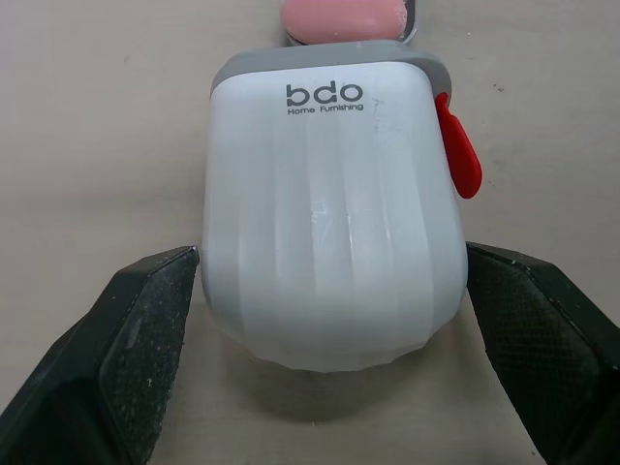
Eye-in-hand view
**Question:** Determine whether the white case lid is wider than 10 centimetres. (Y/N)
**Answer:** N.

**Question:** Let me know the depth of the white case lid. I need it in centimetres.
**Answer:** 8.0 centimetres.

